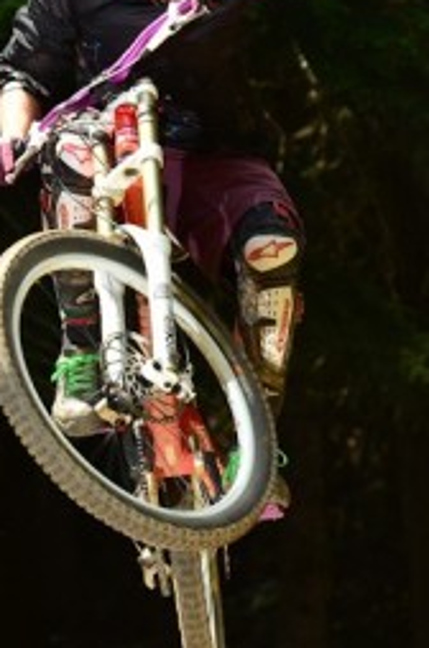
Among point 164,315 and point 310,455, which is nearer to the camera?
point 164,315

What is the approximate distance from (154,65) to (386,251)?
14589 millimetres

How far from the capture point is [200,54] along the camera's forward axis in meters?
12.0

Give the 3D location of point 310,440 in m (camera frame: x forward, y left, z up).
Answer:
(26.69, -0.54, -0.65)

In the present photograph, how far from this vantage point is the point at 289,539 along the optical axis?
91.6 ft

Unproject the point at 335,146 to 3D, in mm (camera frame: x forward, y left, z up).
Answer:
(26293, -668, 978)

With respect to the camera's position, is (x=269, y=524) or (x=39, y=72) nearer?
(x=39, y=72)

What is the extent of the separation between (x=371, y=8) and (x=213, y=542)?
35.2 feet

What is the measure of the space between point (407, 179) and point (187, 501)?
627 inches

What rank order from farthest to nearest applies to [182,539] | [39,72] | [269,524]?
[269,524] > [39,72] > [182,539]

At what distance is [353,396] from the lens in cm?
2513

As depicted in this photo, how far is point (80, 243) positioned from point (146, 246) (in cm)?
22

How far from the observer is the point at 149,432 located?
450 inches

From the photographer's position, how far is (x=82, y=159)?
39.1 feet

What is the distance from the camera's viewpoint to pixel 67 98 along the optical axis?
13.2 metres

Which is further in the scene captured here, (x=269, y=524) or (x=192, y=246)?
(x=269, y=524)

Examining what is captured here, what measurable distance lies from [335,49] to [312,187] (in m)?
3.00

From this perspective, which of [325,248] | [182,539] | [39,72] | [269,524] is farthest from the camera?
[269,524]

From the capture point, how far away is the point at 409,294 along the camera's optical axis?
2757 centimetres

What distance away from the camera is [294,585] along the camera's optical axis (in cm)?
2831

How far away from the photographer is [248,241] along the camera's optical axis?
12198mm

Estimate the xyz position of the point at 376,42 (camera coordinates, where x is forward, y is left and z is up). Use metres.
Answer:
(21.03, -0.71, 1.24)

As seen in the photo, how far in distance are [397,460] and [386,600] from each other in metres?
2.72
